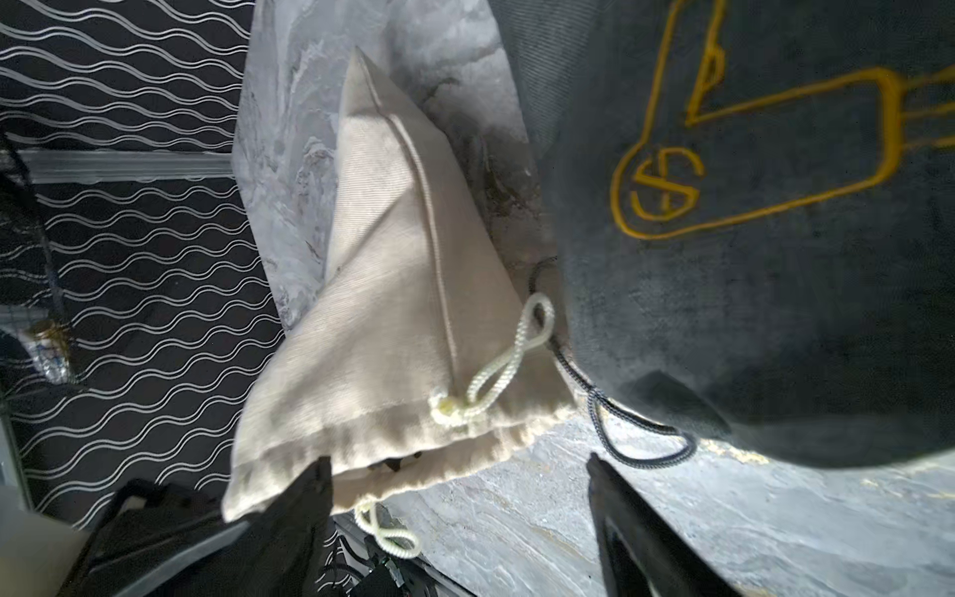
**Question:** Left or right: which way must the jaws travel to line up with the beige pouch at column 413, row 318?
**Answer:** Left, judging by the image.

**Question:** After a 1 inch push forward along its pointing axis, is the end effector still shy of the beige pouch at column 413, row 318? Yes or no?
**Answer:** Yes.

